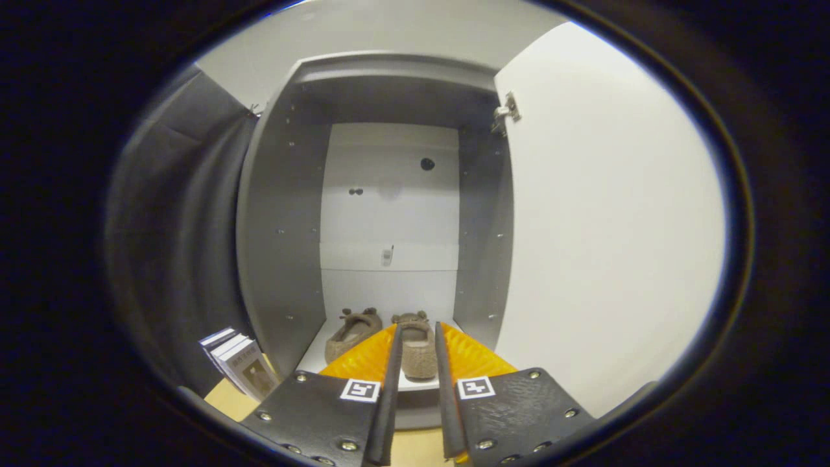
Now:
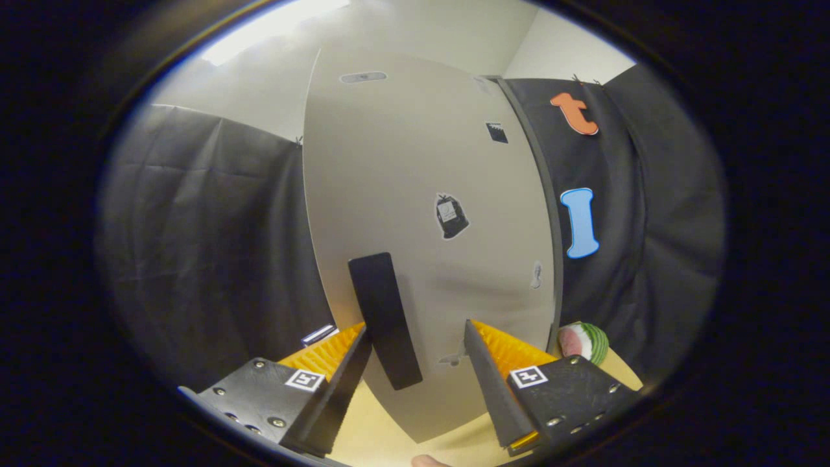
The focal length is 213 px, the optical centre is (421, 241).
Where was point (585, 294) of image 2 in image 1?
hidden
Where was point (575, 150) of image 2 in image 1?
hidden
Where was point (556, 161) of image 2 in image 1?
hidden
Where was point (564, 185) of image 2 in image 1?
hidden
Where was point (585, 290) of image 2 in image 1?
hidden
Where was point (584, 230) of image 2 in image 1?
hidden
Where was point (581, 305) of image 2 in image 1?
hidden
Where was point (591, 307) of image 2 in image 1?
hidden
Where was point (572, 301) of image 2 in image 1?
hidden
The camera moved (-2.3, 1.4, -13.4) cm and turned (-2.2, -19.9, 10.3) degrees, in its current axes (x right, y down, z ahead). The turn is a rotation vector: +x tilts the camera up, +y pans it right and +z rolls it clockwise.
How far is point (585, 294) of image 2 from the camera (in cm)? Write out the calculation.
Match in image 1: hidden, so can't triangulate
Depth ≈ 68.4 cm
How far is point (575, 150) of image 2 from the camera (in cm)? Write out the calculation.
Match in image 1: hidden, so can't triangulate
Depth ≈ 62.4 cm
